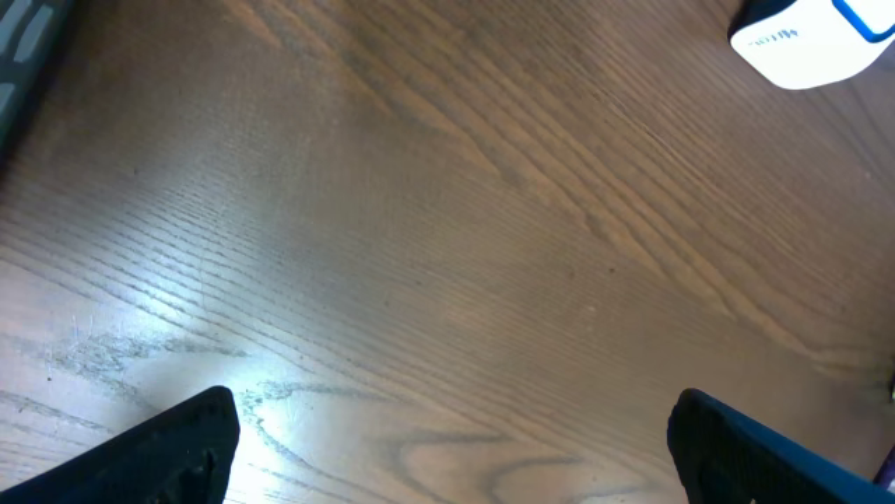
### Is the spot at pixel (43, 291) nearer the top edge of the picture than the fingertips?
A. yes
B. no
A

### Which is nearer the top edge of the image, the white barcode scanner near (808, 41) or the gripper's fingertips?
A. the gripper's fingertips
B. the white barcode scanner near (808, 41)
B

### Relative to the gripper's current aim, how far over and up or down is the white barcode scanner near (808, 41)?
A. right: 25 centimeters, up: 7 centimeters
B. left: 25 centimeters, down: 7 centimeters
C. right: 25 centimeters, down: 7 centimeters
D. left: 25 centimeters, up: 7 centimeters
A

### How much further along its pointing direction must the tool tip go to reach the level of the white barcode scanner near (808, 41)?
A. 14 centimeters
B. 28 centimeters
B

